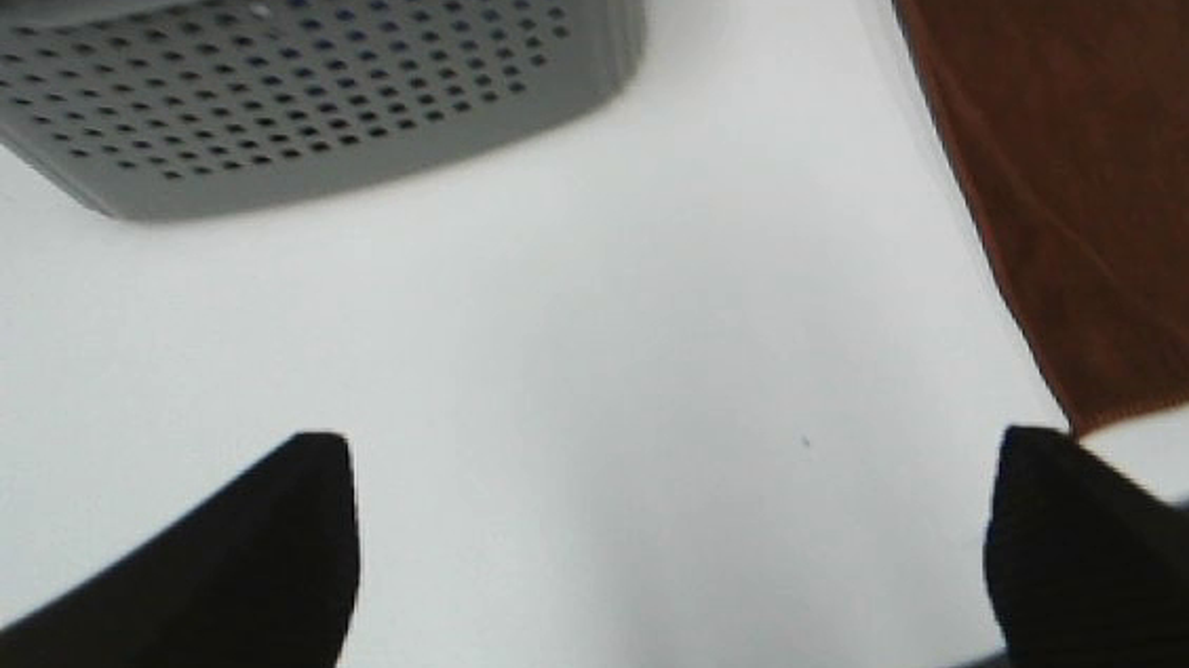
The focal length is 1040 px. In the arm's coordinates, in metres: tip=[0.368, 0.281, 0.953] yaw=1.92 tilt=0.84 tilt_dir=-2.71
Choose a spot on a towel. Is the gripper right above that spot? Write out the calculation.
Towel: pixel (1118, 87)
Where the gripper would land: (714, 664)
Offset right in the picture ≈ 0.158 m
Offset up in the picture ≈ 0.205 m
Picture right, in the arm's axes = (cos(yaw), sin(yaw)) = (cos(1.92), sin(1.92)) = (-0.342, 0.940)
Picture up, in the arm's axes = (-sin(yaw), cos(yaw)) = (-0.940, -0.342)
Move = offset right × picture right + offset up × picture up = 0.158 × (-0.342, 0.940) + 0.205 × (-0.940, -0.342) = (-0.247, 0.078) m
Goal = tip + move = (0.368, 0.281) + (-0.247, 0.078) = (0.121, 0.359) m
Distance to move = √((-0.247)² + 0.078²) = 0.259 m
Lined up (within 0.02 m)? 0.259 ≥ 0.02, so no
